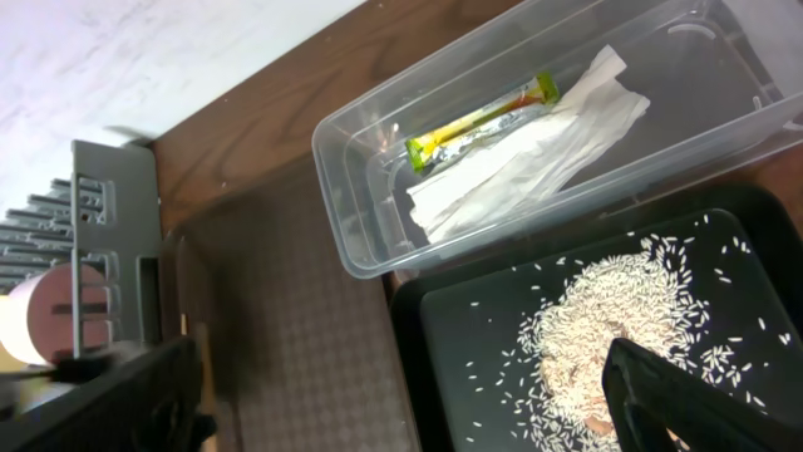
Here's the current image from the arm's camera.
- In this image, is the black tray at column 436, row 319 less than 10 centimeters from the tips of the fingers? Answer yes or no.
- No.
